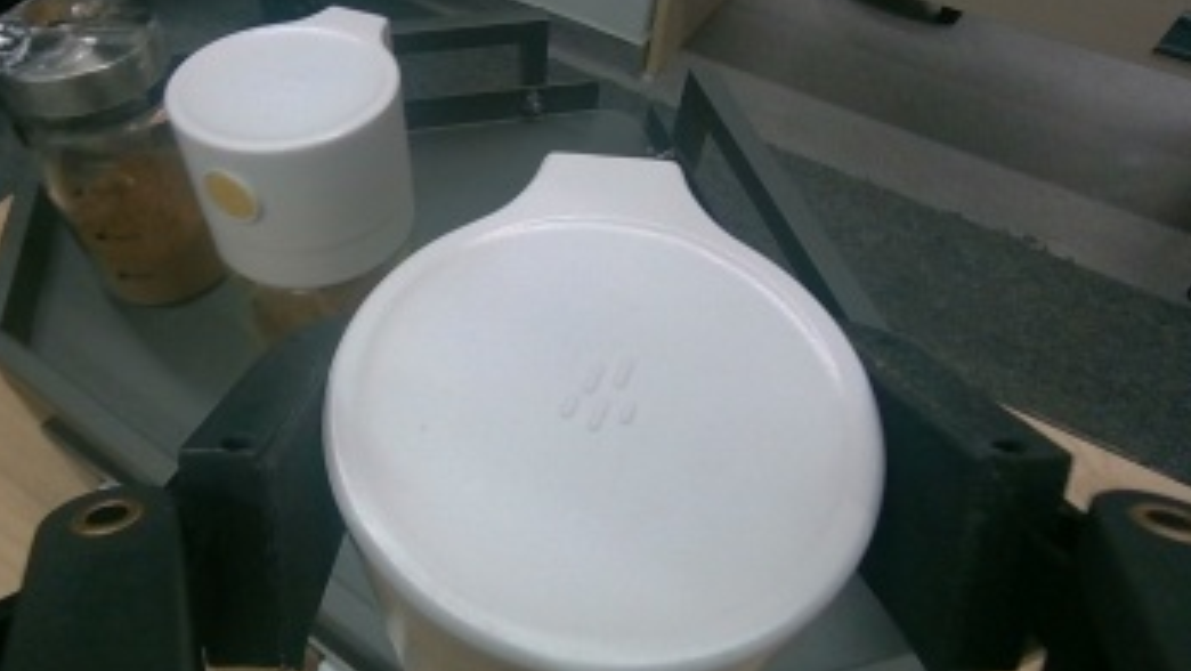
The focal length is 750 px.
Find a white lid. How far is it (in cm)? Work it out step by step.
Location: (604, 453)
Edge pixels: (415, 256), (790, 631)
Span in pixels = √((790 − 415)² + (631 − 256)²) = 530 px
Physical span ≈ 5.9 cm
Depth = focal length × physical span / span in pixels = 750 × 5.9 / 530 = 8.3 cm
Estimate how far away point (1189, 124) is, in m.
1.732
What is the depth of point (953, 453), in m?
0.074
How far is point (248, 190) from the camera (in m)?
0.205
